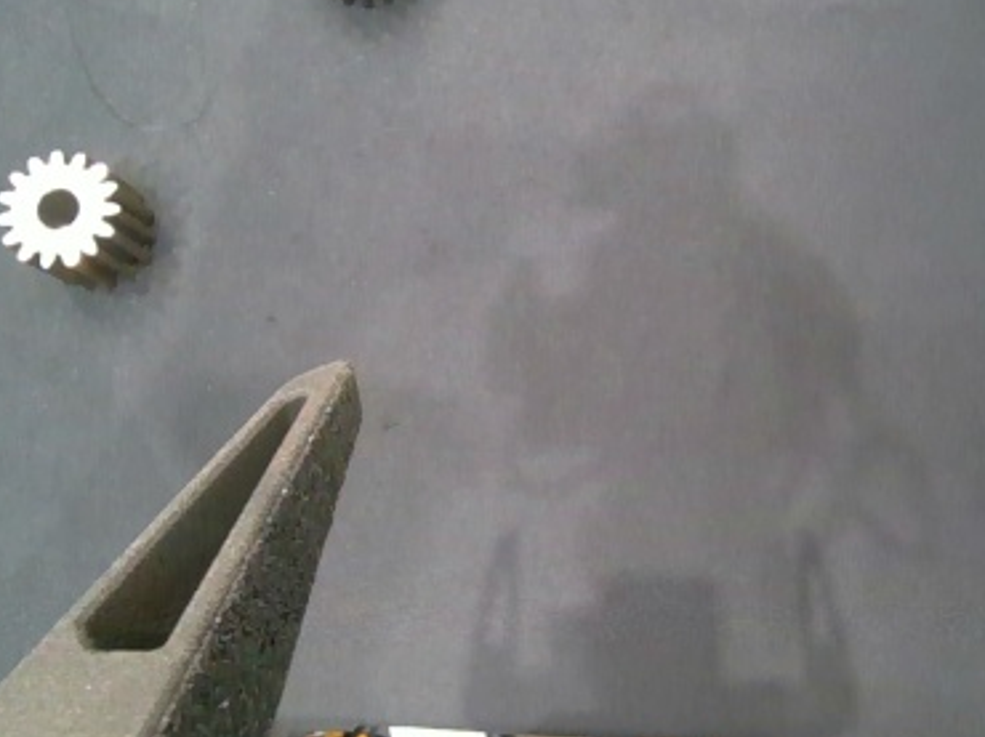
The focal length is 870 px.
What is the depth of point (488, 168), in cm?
32.1
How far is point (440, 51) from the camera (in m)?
0.33
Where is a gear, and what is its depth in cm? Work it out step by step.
Pixel: (78, 216)
Opposite edges: (52, 271), (103, 163)
Size in pixels = sqrt((103 - 52)^2 + (271 - 163)^2) = 119 px
Physical size ≈ 4.1 cm
Depth = focal length * physical size / size in pixels = 870 * 4.1 / 119 = 30.0 cm
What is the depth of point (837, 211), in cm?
31.9
